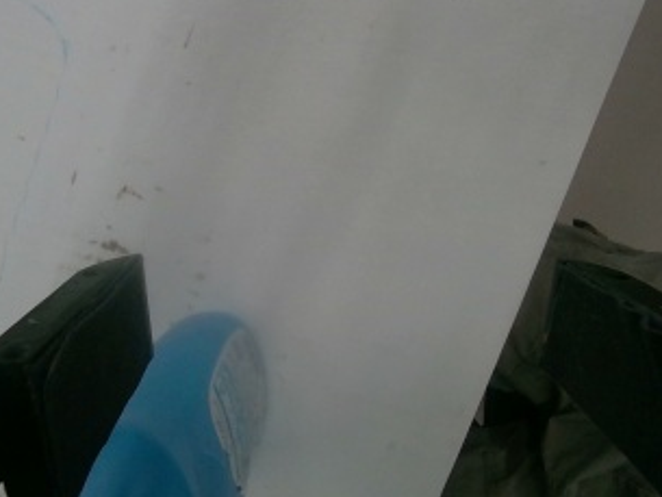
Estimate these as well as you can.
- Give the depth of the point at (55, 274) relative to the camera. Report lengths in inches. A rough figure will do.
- 11 inches
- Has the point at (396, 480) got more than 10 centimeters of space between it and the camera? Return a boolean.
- True
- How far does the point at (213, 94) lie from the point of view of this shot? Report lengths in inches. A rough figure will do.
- 11 inches
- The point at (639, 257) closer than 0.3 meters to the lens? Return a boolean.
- False
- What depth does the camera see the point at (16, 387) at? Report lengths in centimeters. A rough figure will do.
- 6 centimeters
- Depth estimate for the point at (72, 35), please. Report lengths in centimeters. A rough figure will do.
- 26 centimeters
